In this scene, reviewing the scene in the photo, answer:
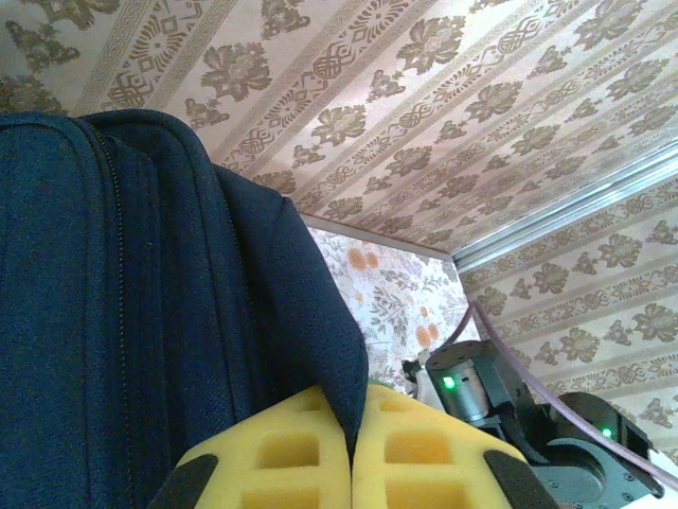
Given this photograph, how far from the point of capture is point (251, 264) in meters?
0.106

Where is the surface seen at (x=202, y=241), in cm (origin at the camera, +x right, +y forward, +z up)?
(-3.7, 10.8, 0.4)

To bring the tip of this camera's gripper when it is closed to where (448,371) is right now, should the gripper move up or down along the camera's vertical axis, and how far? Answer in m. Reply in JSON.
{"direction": "down", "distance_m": 0.067}

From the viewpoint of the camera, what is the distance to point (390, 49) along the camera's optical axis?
0.406m

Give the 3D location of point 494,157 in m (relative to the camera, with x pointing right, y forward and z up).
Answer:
(0.232, 0.630, 0.150)

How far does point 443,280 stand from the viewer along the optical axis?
33.66 inches

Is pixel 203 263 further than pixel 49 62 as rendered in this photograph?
No

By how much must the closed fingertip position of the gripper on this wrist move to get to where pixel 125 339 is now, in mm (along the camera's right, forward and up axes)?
(-57, 10, 13)

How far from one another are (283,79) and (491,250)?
0.682 meters

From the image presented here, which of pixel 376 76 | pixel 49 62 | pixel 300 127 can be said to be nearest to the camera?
pixel 49 62

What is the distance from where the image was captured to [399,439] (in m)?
0.071

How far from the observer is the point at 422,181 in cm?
64.9

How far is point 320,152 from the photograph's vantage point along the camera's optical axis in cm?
52.8

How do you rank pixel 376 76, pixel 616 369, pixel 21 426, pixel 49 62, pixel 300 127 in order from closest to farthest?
pixel 21 426, pixel 49 62, pixel 376 76, pixel 300 127, pixel 616 369

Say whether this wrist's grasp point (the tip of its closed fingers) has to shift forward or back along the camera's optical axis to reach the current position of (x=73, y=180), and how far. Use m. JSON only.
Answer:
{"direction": "forward", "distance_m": 0.019}

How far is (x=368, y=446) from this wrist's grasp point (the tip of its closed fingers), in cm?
2.9

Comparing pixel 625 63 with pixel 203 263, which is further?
pixel 625 63

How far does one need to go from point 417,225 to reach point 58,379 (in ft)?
2.405

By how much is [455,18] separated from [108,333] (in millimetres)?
411

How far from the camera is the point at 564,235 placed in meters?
0.845

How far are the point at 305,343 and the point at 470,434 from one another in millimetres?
35

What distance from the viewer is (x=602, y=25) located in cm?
43.6

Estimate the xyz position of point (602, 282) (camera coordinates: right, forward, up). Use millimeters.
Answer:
(497, 784, -52)

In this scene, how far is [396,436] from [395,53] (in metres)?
0.417

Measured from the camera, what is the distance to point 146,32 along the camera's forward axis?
1.105 ft

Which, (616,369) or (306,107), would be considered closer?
(306,107)

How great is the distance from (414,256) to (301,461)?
0.758 meters
